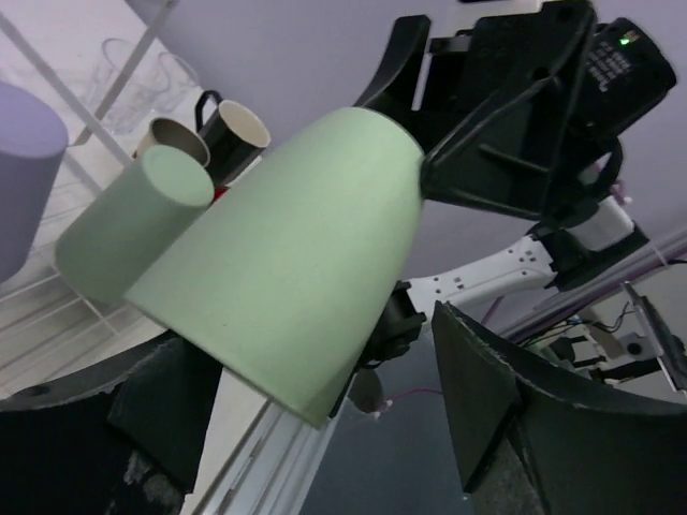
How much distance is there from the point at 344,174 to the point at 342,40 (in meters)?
0.684

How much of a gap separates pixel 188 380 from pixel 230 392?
0.373 metres

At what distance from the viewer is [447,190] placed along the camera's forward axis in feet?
0.548

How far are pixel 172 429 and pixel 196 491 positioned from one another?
0.330m

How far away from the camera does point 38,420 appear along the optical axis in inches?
2.43

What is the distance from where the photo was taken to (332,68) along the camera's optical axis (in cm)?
74.8

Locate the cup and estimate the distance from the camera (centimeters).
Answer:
(291,268), 12.1 centimeters

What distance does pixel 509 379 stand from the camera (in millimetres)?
78

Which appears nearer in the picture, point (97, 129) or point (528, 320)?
point (97, 129)

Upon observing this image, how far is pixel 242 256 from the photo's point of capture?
0.120m

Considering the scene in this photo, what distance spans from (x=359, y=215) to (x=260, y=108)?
2.452 feet

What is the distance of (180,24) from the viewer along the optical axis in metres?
0.787

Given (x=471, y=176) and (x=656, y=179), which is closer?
(x=471, y=176)

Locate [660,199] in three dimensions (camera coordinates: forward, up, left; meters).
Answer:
(0.672, 0.101, -0.504)

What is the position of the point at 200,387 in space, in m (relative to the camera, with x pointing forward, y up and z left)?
(0.122, -0.037, 0.044)

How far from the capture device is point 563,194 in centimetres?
33.3

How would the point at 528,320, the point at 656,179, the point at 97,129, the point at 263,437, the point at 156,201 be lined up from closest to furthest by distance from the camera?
the point at 156,201 < the point at 97,129 < the point at 263,437 < the point at 656,179 < the point at 528,320

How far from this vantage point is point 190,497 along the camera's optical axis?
368 mm
